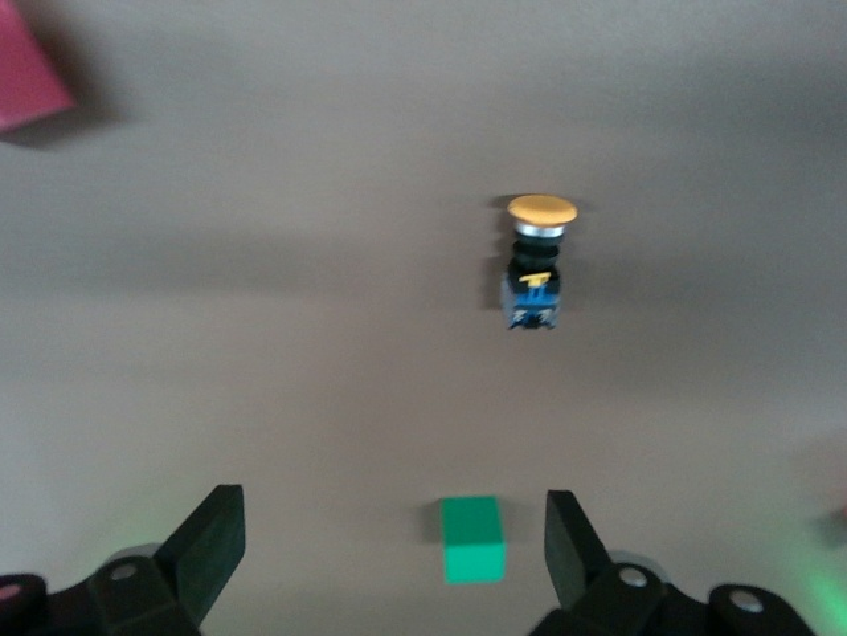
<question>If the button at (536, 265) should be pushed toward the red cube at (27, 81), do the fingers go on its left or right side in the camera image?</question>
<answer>Right</answer>
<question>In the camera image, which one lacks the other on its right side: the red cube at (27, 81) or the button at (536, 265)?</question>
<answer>The button</answer>
